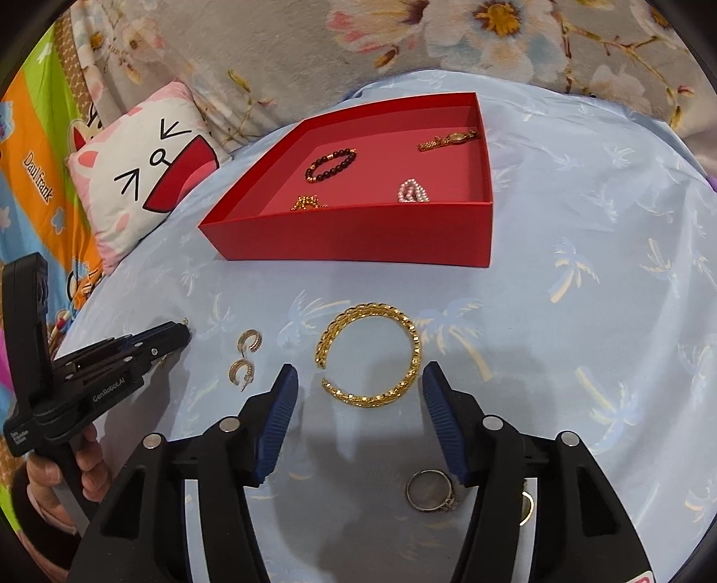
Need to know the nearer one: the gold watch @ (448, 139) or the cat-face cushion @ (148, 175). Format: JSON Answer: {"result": "gold watch"}
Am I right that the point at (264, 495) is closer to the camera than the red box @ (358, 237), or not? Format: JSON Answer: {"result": true}
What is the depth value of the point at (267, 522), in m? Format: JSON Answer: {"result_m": 0.100}
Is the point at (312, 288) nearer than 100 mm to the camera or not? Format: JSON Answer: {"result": false}
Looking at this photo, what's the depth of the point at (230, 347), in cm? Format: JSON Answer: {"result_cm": 18.0}
